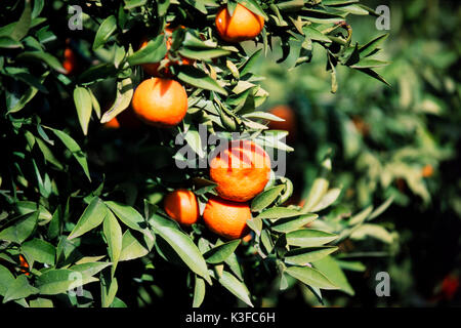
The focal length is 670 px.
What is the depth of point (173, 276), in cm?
79.1
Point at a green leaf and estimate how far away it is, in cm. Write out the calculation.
Pixel: (180, 245)
Endpoints: (153, 215), (210, 281)
Size in the image = √((210 - 153)² + (281 - 215)²) = 87 px
Real size ≈ 8.7 cm
Distance from the camera = focal length · real size / size in the image = 670 · 8.7 / 87 = 67.0 cm
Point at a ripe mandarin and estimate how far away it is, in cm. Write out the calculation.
Pixel: (240, 170)
Endpoints: (220, 196), (259, 147)
Size in the image = √((259 - 220)² + (196 - 147)²) = 63 px
Real size ≈ 6.4 cm
Distance from the camera = focal length · real size / size in the image = 670 · 6.4 / 63 = 68.1 cm
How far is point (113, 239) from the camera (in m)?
0.659
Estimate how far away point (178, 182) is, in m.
0.733
